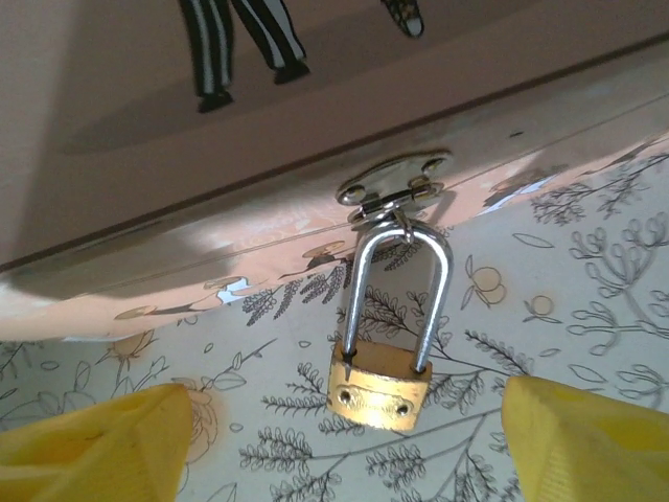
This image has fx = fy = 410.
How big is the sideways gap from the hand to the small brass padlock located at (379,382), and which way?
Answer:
right: 10 mm
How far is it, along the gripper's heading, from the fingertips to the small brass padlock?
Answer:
20 mm
